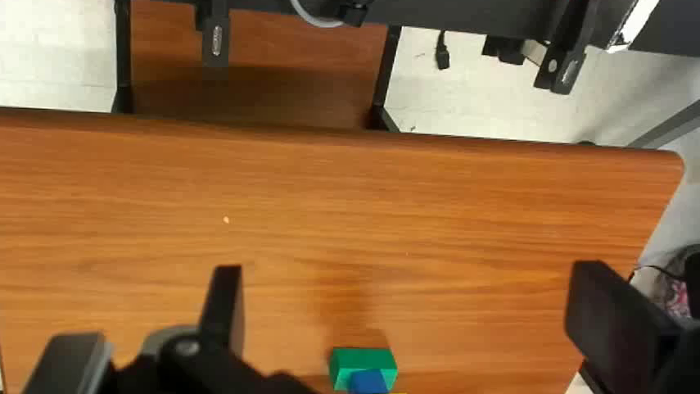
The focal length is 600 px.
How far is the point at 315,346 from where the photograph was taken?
59.1 cm

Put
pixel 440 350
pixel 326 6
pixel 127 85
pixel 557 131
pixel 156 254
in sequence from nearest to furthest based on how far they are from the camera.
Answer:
pixel 326 6
pixel 156 254
pixel 440 350
pixel 127 85
pixel 557 131

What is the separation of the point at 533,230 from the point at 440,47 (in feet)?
2.662

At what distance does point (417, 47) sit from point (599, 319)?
1.207m

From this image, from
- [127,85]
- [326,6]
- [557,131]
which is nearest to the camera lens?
[326,6]

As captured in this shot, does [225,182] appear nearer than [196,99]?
Yes

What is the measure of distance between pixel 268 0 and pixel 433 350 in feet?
1.272

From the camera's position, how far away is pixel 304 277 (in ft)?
1.784

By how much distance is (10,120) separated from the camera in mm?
419

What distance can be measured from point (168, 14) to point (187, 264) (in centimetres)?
72.4

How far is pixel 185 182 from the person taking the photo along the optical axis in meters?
0.470

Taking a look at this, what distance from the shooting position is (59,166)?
44.0 centimetres

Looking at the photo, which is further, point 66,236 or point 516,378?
point 516,378

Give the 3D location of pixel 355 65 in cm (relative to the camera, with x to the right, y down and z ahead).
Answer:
(1.0, -26.1, 121.2)

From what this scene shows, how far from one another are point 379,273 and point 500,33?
0.231 m

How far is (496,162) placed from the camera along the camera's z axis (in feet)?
1.725

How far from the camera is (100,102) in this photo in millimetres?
1230

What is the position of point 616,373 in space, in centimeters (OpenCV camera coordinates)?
(6.1, 4.1, 14.1)

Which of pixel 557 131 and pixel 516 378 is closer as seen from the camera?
pixel 516 378

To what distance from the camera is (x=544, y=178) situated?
0.546m

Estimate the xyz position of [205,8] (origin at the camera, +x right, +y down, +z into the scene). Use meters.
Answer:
(-0.102, -0.132, 0.422)

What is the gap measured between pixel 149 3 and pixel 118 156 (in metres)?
0.726

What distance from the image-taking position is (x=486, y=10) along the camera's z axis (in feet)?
1.583
